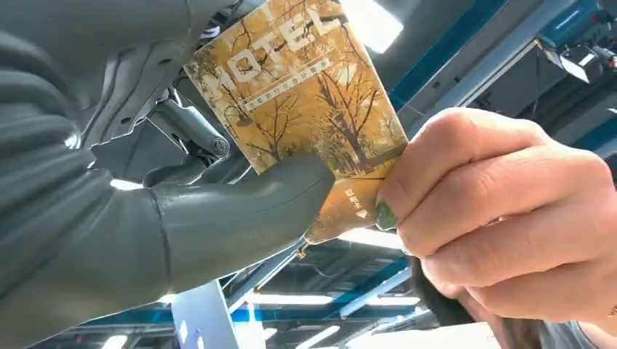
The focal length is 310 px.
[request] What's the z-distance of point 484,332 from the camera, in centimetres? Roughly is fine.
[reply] Its depth is about 31 centimetres.
